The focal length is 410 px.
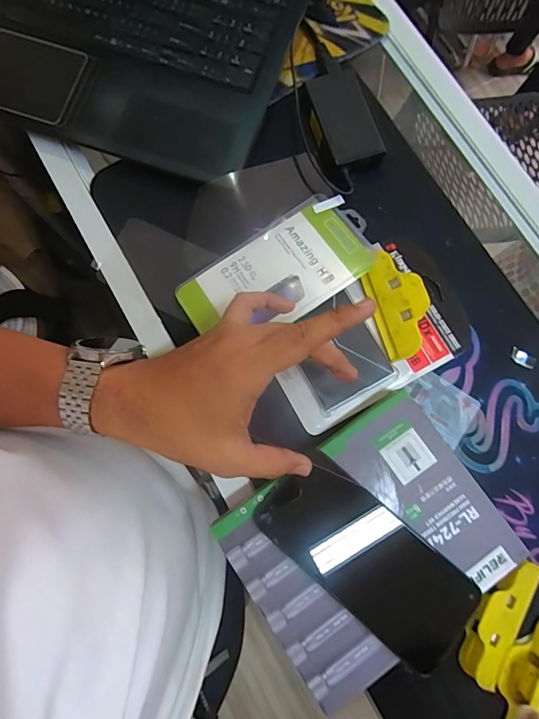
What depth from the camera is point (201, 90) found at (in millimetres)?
389

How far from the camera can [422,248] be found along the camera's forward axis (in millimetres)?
392

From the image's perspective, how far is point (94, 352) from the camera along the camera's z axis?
0.269 m

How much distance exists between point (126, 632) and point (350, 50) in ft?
1.797

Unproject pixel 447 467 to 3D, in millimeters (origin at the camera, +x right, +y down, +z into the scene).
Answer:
(141, 86, 330)

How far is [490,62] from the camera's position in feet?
5.567

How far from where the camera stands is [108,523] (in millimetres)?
274

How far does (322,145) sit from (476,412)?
0.931 feet

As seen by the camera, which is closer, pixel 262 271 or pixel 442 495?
pixel 442 495

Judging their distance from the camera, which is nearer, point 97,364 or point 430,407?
point 97,364

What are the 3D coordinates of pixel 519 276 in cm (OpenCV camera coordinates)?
(36.8, -12.2, 61.1)

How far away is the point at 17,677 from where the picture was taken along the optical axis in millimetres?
196

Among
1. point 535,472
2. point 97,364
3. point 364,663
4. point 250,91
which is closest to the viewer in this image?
point 97,364

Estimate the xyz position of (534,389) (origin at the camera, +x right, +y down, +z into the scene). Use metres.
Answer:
(0.237, 0.027, 0.372)

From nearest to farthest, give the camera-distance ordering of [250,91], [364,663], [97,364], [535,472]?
[97,364]
[364,663]
[535,472]
[250,91]

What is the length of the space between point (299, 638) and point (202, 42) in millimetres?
523

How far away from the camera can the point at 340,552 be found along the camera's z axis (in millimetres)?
1434

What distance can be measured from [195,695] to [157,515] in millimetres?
181

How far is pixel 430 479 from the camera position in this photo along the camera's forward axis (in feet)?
1.072

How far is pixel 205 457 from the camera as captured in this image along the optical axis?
0.259m

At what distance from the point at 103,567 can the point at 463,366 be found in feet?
1.062

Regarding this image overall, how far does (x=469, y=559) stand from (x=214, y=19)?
1.734ft
